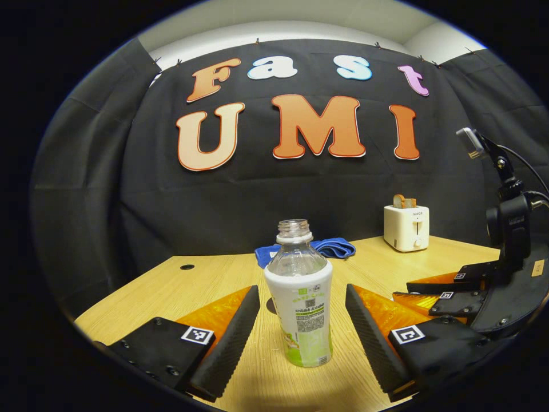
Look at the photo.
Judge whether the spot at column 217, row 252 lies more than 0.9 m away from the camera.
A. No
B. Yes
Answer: A
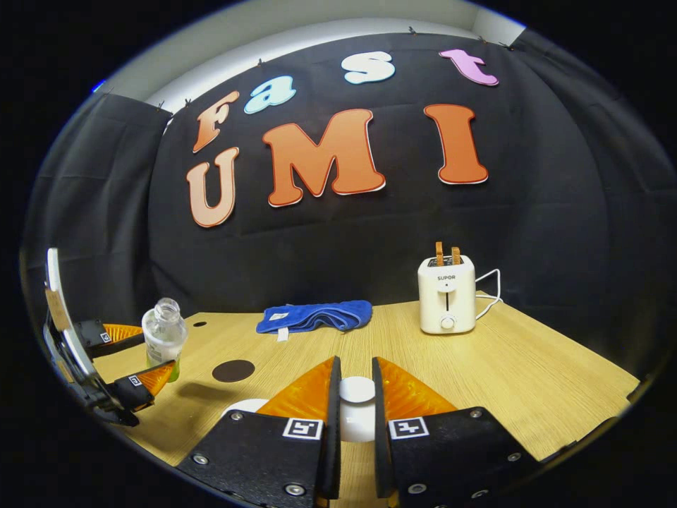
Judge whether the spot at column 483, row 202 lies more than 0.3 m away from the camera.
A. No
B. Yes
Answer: B
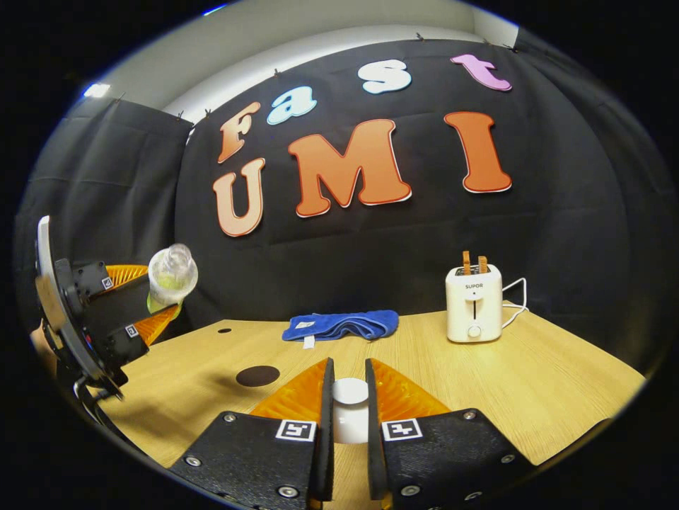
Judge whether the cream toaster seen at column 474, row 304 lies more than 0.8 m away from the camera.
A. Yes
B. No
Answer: B
